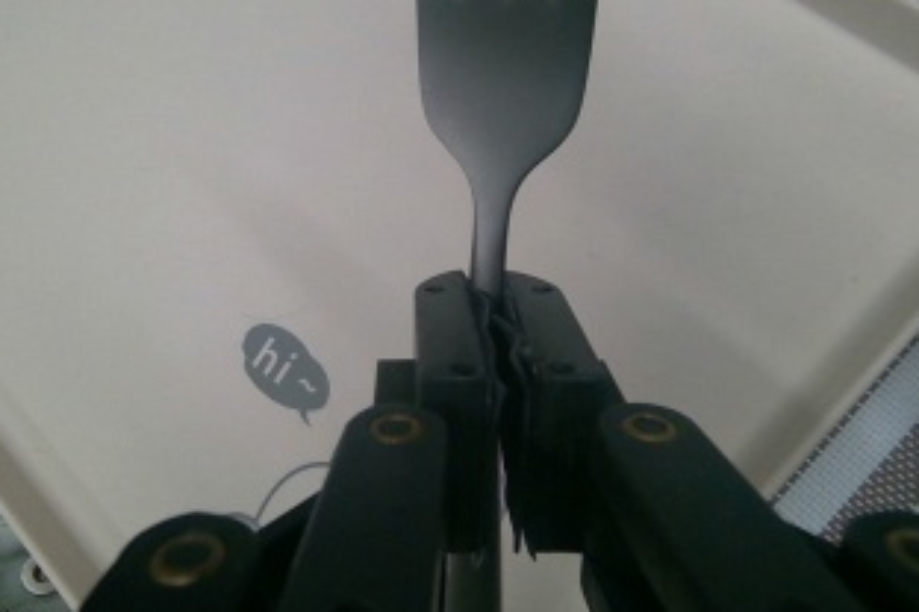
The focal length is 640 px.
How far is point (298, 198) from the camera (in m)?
0.197
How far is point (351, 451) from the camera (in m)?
0.069
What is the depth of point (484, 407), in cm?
7.9
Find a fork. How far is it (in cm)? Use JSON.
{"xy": [502, 39], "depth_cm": 9.8}
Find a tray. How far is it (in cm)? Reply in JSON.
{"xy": [134, 186], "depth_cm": 21.0}
